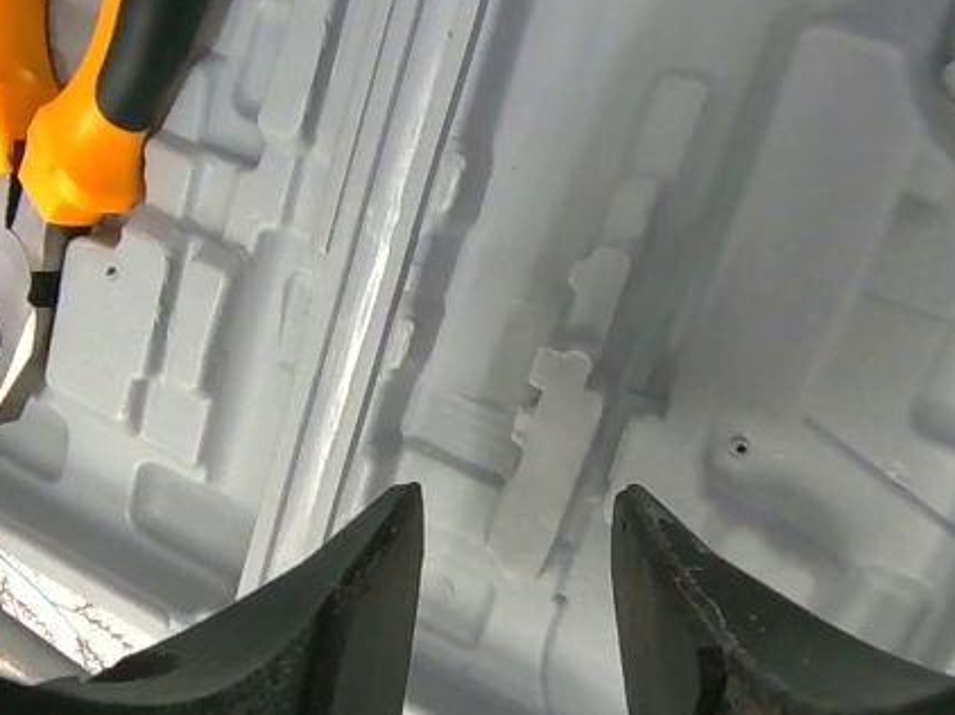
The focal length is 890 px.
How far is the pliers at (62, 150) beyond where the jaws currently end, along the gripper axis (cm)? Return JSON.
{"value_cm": 7.3}
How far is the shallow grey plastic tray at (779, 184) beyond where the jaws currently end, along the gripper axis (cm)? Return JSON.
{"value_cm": 4.9}
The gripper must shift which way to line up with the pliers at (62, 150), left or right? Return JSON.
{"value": "left"}
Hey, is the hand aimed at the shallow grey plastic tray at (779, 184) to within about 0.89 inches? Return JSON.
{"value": false}
